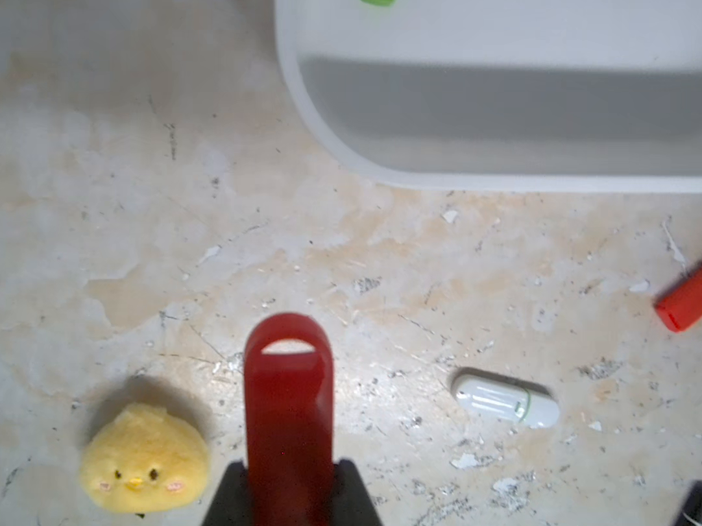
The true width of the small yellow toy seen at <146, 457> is 0.056 m.
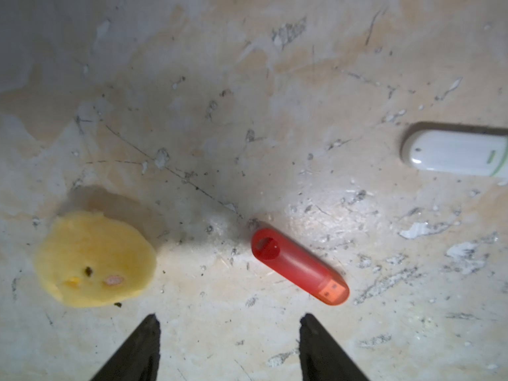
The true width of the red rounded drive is 0.018 m.
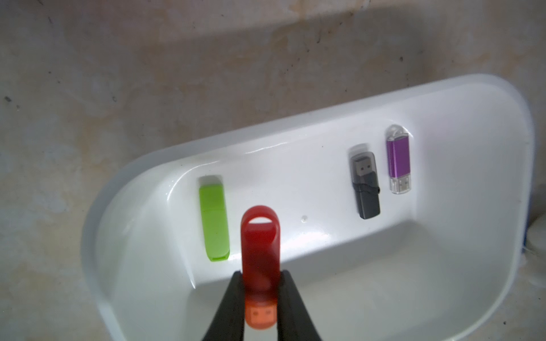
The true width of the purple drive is 0.018 m.
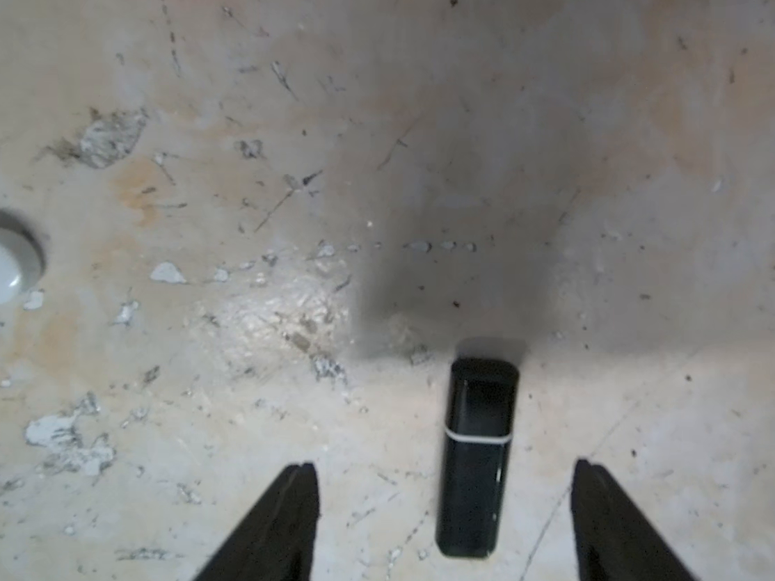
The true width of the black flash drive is 0.016 m.
